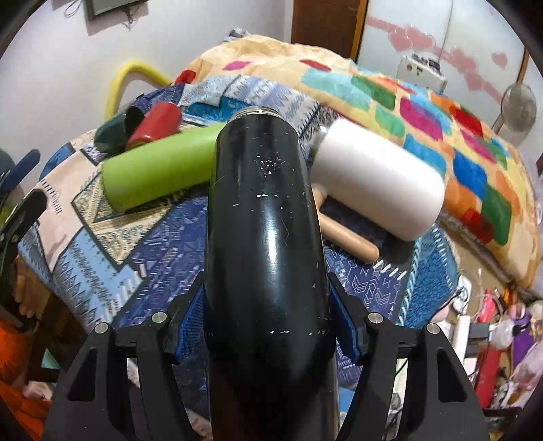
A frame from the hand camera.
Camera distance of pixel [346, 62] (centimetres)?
67.3
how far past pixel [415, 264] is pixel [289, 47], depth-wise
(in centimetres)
41.5
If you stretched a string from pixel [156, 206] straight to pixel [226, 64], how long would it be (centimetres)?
57.5
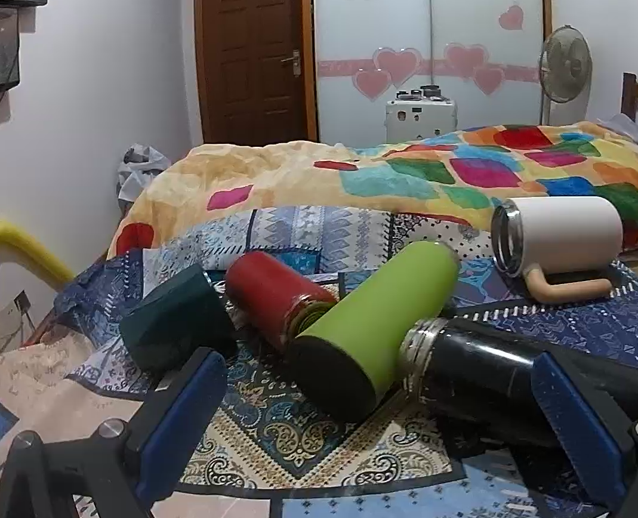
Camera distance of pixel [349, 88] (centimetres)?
198.8
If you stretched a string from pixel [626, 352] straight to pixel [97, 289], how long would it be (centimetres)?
76.7
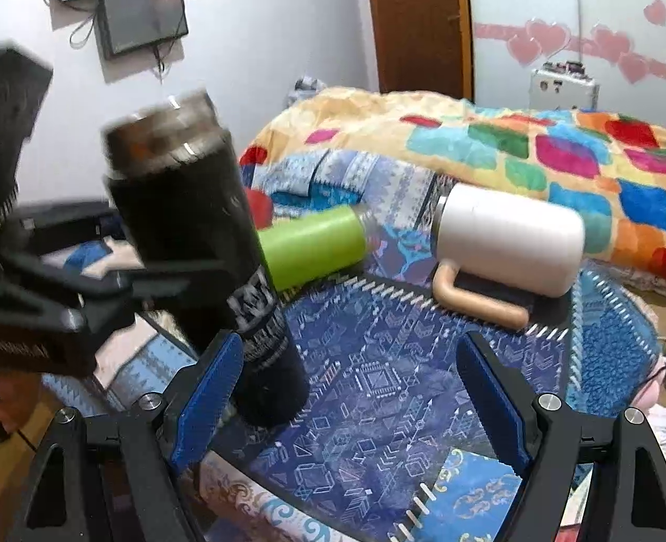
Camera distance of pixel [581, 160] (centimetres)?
53.3
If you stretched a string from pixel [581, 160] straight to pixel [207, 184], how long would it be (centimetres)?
75.5
